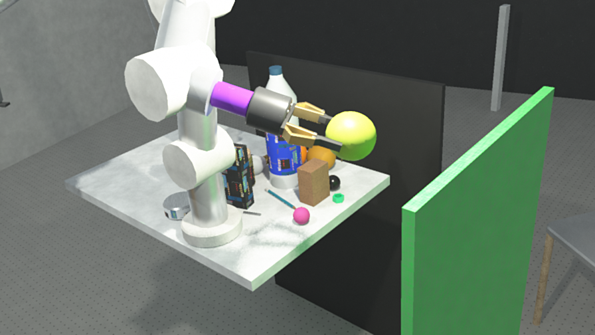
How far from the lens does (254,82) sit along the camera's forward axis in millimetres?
2017

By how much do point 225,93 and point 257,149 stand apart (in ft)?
2.479

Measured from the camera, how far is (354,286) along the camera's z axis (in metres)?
2.113

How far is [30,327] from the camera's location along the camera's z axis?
7.741ft

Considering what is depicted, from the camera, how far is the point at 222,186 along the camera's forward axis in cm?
119.7

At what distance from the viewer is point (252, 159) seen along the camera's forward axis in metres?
1.460

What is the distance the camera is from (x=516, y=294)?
49.33 inches

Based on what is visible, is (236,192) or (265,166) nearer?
(236,192)

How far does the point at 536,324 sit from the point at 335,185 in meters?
1.270

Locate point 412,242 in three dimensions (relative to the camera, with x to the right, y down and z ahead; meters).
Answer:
(0.157, 0.104, 0.748)

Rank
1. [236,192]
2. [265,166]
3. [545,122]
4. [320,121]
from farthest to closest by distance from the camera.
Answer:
1. [265,166]
2. [236,192]
3. [545,122]
4. [320,121]

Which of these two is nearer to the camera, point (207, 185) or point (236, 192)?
point (207, 185)

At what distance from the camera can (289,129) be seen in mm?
833

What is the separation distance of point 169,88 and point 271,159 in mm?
571

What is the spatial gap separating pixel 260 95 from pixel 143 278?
6.436 feet

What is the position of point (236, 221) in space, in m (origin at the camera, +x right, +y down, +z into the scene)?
(-0.138, 0.122, 1.225)

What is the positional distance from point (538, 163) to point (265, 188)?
64.8 cm

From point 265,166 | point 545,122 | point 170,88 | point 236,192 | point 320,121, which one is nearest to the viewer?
point 170,88

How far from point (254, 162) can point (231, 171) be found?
0.168 meters

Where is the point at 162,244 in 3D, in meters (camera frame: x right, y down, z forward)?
(-0.702, 0.402, 2.828)

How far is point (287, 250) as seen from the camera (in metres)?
1.173

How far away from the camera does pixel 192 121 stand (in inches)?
42.50

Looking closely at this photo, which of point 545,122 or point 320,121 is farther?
point 545,122
